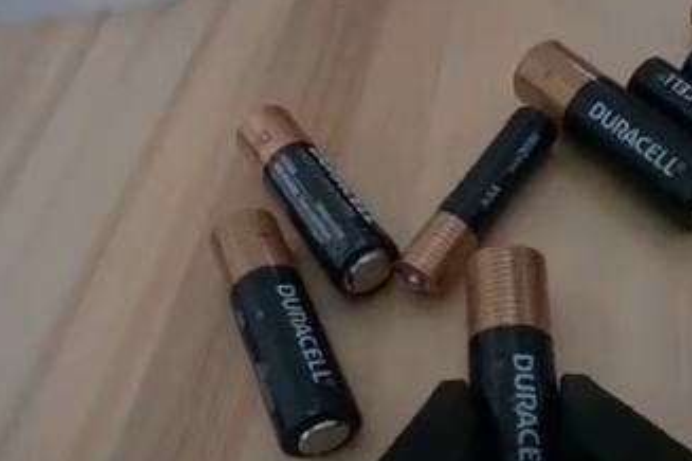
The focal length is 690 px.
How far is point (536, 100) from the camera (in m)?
0.136
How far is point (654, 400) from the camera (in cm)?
10.9
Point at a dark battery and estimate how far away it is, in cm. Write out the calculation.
Pixel: (638, 140)
Opposite edges: (605, 159), (642, 105)
Size in pixels = sqrt((642 - 605)**2 + (159 - 105)**2) = 65 px
True size ~ 1.1 cm
Distance = focal length * true size / size in pixels = 690 * 1.1 / 65 = 11.7 cm
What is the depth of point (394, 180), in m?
0.141
